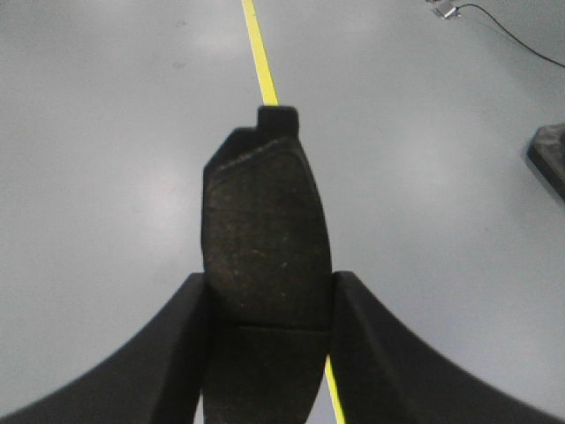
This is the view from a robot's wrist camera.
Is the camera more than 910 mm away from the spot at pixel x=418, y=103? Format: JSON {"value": true}
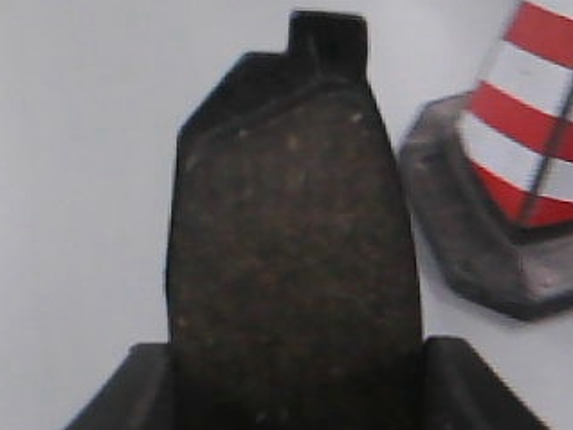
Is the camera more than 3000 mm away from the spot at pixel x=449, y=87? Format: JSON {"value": false}
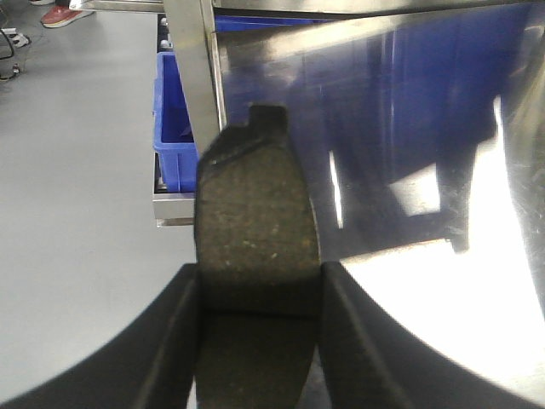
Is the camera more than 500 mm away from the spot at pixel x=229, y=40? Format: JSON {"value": true}
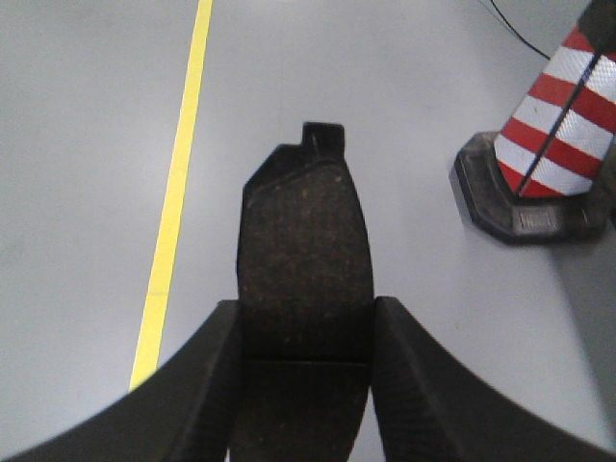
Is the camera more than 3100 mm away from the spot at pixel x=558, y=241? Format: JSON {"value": false}
